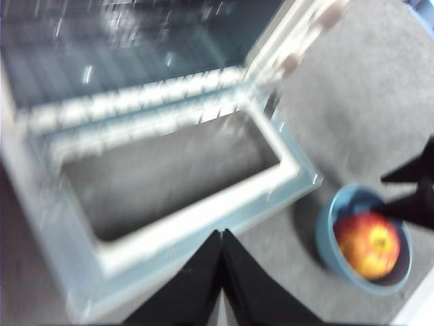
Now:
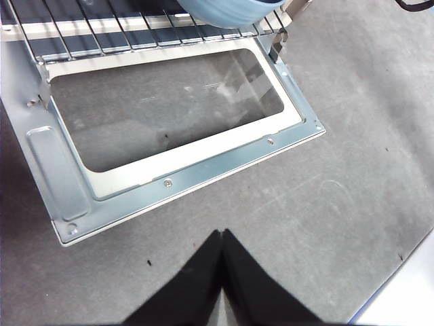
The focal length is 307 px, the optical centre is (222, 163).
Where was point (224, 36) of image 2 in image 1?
[219, 96]
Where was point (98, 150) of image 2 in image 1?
[106, 220]
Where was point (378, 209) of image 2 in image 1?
hidden
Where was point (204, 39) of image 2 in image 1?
[200, 100]
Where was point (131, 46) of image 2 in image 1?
[134, 121]
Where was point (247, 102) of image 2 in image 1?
[246, 153]
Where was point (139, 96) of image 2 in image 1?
[142, 160]
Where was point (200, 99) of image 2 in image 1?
[200, 156]
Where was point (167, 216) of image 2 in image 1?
hidden
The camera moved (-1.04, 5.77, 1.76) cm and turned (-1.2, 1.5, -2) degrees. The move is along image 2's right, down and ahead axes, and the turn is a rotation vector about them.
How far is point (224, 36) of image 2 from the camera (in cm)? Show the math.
Same point in image 1: (219, 96)
Lens distortion: small
With the camera's turn undone = (219, 96) rotated by (1.2, -1.5, 2) degrees = (213, 89)
Disparity in y = 89 - 36 = 53 px
Pixels from centre = 89 - 163 = -74 px
Depth = (focal length * move down - pixels from centre * move ahead) / disparity = (307 * 5.77 - (-74) * 1.76) / 53 = (1771.39 - (-130.24)) / 53 = 1901.63 / 53 = 35.9 cm
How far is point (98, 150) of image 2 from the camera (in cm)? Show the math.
Same point in image 1: (106, 220)
Lens distortion: small
With the camera's turn undone = (106, 220) rotated by (1.2, -1.5, 2) degrees = (95, 210)
Disparity in y = 210 - 150 = 60 px
Pixels from centre = 210 - 163 = 47 px
Depth = (focal length * move down - pixels from centre * move ahead) / disparity = (307 * 5.77 - 47 * 1.76) / 60 = (1771.39 - 82.72) / 60 = 1688.67 / 60 = 28.1 cm
